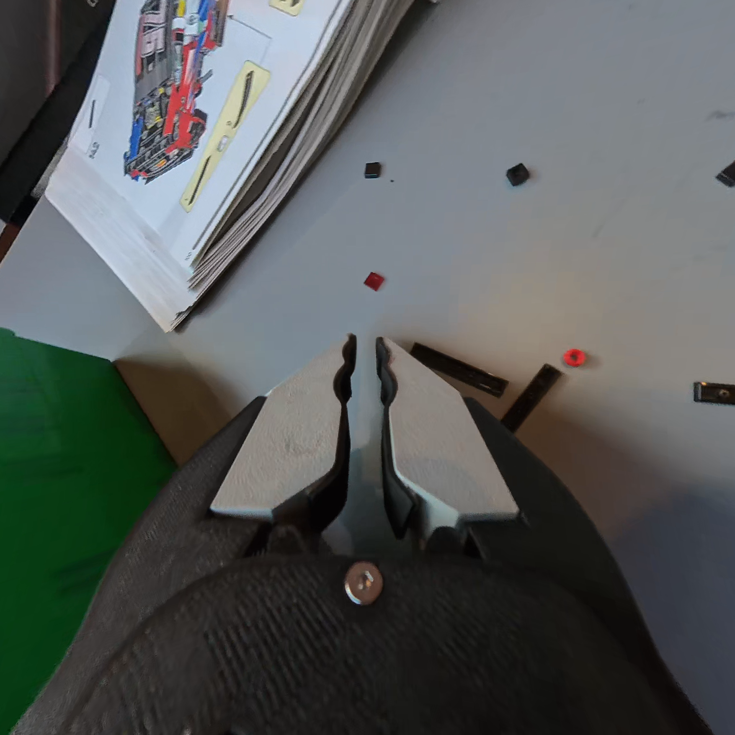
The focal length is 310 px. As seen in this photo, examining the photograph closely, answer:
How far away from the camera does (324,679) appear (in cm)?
4.1

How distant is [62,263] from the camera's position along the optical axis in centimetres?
23.7

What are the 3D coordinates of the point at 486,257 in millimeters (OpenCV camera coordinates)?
(61, -56, 157)

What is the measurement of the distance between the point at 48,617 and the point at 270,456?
0.290ft

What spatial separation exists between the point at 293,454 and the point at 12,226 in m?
0.371

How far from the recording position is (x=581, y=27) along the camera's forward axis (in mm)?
160

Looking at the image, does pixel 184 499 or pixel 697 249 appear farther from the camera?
pixel 697 249

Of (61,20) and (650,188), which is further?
(61,20)

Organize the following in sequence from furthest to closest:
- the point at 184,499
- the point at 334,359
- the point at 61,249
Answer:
the point at 61,249 > the point at 334,359 > the point at 184,499

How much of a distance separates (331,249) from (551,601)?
176 millimetres

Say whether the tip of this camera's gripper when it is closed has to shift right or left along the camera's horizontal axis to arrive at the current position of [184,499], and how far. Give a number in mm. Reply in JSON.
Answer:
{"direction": "left", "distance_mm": 39}

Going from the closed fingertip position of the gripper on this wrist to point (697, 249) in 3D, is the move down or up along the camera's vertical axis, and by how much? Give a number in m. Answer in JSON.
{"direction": "up", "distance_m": 0.036}

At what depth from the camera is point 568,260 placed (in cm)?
14.7

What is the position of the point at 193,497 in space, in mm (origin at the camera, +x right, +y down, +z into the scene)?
(-38, 28, 66)

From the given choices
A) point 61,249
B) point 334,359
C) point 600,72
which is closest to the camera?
point 334,359

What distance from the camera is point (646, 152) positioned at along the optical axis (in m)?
0.145

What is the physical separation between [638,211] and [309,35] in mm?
182

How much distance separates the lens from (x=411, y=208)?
0.562 ft

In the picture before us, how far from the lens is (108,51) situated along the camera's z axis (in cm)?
22.1

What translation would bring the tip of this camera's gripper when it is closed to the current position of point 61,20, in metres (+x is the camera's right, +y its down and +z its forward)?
(-0.250, -0.268, 0.100)

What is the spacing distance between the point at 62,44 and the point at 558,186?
1.343 ft

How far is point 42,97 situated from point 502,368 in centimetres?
43.5

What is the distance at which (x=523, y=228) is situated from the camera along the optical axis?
15.4cm

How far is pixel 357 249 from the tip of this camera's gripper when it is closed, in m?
0.058

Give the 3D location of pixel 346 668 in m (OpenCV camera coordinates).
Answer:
(-0.003, 0.040, 0.041)

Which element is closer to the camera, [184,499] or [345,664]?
[345,664]

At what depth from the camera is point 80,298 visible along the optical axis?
0.227 metres
